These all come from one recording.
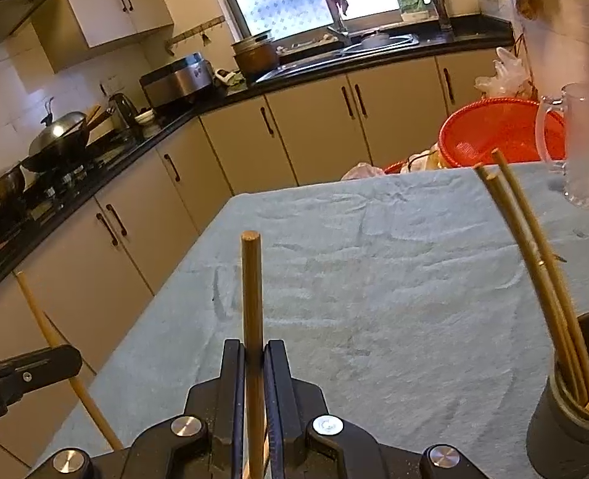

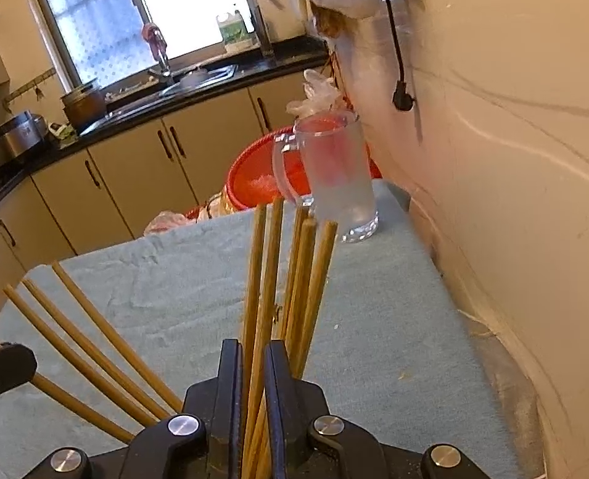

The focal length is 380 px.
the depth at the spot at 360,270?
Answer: 0.43 m
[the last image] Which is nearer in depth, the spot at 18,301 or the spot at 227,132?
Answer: The spot at 18,301
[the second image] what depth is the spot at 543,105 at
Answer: 0.27 m
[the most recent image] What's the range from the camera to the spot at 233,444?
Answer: 0.07 m
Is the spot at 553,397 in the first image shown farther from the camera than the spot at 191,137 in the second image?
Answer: No
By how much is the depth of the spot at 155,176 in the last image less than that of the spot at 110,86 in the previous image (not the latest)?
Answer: 0.30 m
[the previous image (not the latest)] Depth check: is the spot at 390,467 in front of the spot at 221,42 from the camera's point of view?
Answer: Yes
